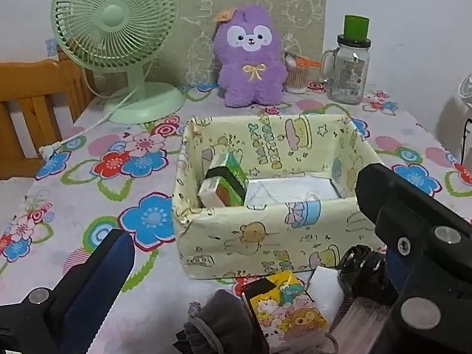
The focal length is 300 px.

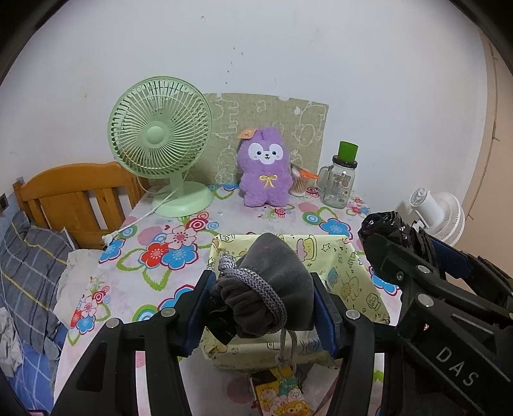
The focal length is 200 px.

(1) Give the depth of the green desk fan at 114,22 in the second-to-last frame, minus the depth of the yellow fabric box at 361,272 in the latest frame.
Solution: 17.0 centimetres
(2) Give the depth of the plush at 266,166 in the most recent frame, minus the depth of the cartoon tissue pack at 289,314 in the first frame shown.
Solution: 26.3 centimetres
